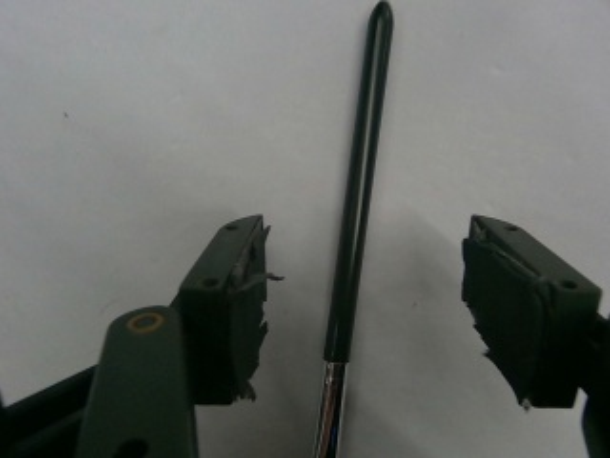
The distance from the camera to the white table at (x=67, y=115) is 124 millimetres.
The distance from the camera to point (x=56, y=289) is 125 millimetres.
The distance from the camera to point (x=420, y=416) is 122 millimetres.
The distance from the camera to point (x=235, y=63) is 121 millimetres.
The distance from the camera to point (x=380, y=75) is 117 millimetres.
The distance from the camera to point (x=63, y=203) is 125 millimetres.
